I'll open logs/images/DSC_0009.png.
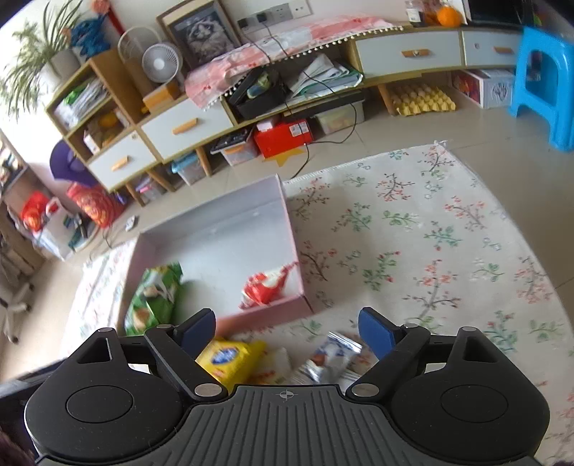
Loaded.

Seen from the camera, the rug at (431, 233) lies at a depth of twenty-eight centimetres.
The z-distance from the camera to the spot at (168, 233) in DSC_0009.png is forty-one centimetres.
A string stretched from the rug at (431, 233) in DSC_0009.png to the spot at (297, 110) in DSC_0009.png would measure eighty-seven centimetres.
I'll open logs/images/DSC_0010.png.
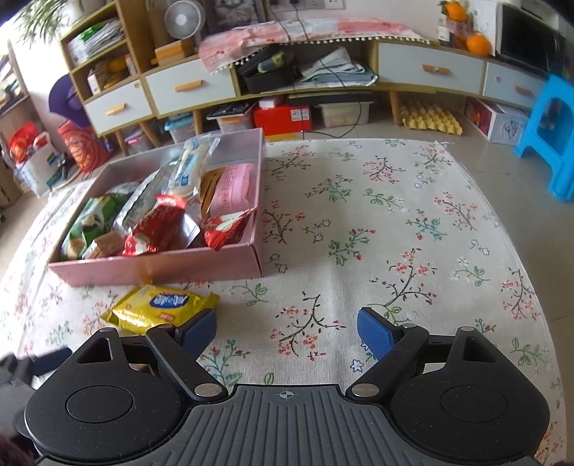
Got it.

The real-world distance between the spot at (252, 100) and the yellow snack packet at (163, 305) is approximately one hundred three centimetres.
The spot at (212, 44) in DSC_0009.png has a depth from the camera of ninety centimetres.
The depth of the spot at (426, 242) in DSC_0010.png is twenty-three centimetres.
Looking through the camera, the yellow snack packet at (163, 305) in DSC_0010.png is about nineteen centimetres away.
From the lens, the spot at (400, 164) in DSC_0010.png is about thirty-one centimetres away.
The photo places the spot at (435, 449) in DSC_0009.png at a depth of three centimetres.
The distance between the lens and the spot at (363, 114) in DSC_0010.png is ninety-eight centimetres.
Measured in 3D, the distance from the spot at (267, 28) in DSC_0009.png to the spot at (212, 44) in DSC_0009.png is twenty-five centimetres.
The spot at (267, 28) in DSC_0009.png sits eighty-six centimetres from the camera.
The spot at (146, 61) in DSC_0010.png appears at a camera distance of eighty-one centimetres.
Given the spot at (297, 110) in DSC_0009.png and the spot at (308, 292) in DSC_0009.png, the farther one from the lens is the spot at (297, 110) in DSC_0009.png.
